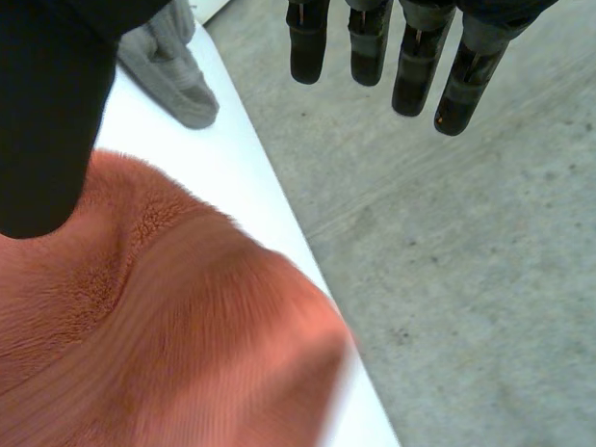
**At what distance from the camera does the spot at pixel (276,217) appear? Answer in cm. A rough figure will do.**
Around 59 centimetres

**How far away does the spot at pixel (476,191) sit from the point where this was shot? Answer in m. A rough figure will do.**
Around 0.55 metres

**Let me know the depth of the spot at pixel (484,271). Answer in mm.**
Around 525 millimetres

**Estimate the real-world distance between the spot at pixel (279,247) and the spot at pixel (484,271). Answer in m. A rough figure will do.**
Around 0.28 metres

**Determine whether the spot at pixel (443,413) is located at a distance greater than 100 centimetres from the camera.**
No

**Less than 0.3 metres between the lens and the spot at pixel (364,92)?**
No

